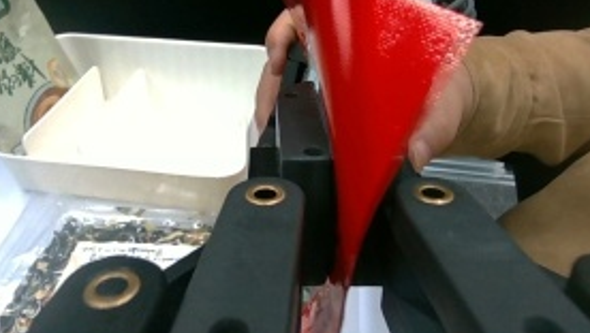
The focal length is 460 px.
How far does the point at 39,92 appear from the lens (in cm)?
40.6

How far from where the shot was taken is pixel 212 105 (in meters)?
0.47

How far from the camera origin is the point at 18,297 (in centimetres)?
31.6

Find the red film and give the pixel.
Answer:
[370,67]

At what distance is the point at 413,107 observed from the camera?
71 millimetres

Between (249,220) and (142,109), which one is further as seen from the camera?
(142,109)

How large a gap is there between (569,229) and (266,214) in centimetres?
35.2

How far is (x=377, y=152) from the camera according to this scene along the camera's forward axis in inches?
2.97

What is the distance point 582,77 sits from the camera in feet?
1.16

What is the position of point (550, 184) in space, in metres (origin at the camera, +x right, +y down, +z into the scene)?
(0.217, 0.015, 0.395)

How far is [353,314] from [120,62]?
32.3 centimetres

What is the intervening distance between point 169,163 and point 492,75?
291 millimetres

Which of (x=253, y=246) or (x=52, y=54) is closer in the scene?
(x=253, y=246)

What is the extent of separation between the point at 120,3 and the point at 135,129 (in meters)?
0.38

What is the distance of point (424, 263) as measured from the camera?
0.07m

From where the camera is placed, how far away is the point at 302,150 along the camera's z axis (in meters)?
0.09

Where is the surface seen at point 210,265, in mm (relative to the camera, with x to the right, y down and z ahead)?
(-11, 13, 62)

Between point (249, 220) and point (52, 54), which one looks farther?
point (52, 54)
